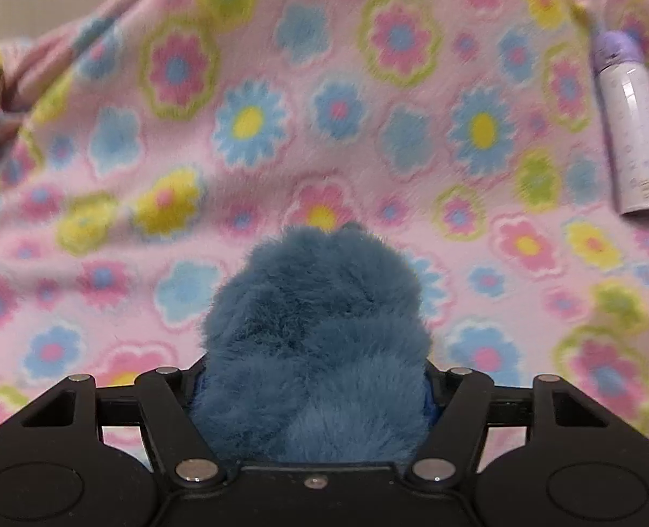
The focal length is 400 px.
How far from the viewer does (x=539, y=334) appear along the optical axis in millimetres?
218

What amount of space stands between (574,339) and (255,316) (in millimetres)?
200

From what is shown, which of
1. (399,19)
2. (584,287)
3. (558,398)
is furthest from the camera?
(399,19)

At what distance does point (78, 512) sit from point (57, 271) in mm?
246

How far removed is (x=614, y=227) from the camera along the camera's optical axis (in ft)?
0.970

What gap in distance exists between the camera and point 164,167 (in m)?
0.289

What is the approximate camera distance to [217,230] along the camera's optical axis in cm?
28.8

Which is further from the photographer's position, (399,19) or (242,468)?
(399,19)

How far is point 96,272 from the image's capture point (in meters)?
0.247

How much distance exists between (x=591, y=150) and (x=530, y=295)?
0.185 meters

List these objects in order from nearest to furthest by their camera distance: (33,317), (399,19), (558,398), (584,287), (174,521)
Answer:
(174,521)
(558,398)
(33,317)
(584,287)
(399,19)

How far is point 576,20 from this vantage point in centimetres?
29.1

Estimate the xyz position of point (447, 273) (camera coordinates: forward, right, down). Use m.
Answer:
(0.268, 0.085, 0.007)

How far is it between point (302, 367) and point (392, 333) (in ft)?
0.092

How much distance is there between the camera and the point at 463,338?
22.2 centimetres

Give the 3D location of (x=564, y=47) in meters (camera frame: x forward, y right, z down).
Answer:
(0.285, 0.226, -0.201)

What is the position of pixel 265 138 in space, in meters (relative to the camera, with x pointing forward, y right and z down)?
(0.285, -0.043, -0.092)

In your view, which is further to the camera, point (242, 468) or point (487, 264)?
point (487, 264)

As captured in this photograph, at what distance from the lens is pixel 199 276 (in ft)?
0.863

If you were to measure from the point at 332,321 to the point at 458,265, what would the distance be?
185mm

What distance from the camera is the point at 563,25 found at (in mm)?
279

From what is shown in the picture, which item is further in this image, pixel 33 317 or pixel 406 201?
pixel 406 201
